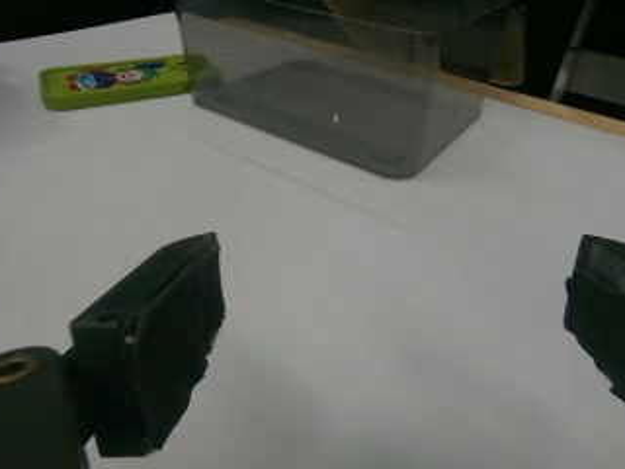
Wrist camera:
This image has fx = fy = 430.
**Is the cartoon clown near (116, 81) in excess of 0.8 meters from the lens? True or false?**
False

**Along the viewing direction, how far away is the spot at pixel (458, 284)? In m, please. A rough figure will do.**
0.22 meters from the camera.

**Distance of the spot at pixel (168, 51) from the lens? In m, please. A rough figure will do.**
It's 0.51 meters away.

